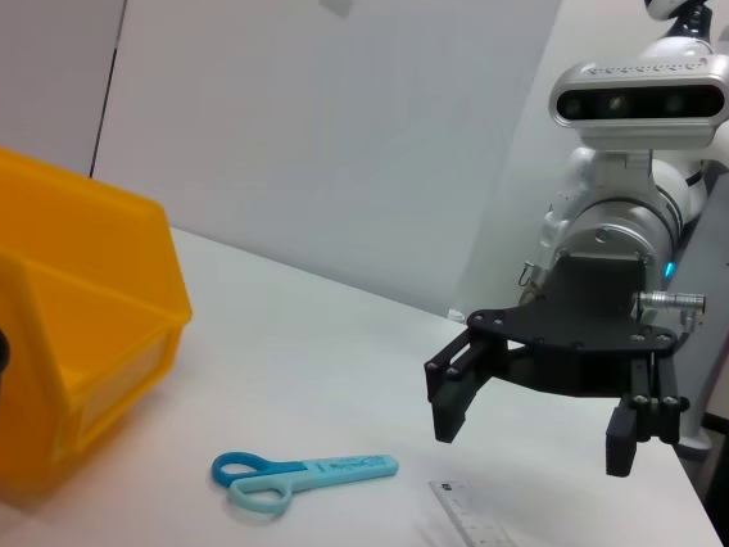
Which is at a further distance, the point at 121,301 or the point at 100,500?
the point at 121,301

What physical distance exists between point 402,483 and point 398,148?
1.260 ft

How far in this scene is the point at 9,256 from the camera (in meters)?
0.325

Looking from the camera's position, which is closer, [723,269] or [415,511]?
[415,511]

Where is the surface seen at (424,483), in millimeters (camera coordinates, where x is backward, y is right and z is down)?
(-490, 37, 130)

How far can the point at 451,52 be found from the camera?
742mm

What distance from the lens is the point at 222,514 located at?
0.402 meters

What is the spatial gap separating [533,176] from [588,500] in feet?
6.332

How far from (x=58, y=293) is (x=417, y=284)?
0.420 meters

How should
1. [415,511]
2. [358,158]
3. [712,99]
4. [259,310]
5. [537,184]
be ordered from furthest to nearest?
[537,184]
[358,158]
[259,310]
[415,511]
[712,99]

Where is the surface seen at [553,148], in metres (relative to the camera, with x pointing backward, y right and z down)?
(-2.349, 0.562, -0.373)

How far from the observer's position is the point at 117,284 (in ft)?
1.518

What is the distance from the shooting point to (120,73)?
76.5cm

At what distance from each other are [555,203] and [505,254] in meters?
0.234

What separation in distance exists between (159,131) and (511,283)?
1.835 meters

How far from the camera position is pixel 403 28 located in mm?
738

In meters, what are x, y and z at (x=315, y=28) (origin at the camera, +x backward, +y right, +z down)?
(-0.742, -0.047, -0.233)

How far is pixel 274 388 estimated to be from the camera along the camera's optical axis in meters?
0.545

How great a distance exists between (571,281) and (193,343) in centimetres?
28.8

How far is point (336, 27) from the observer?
0.741 meters

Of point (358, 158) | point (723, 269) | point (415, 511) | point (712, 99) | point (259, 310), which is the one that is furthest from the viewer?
point (723, 269)

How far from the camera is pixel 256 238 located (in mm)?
805

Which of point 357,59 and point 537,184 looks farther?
point 537,184
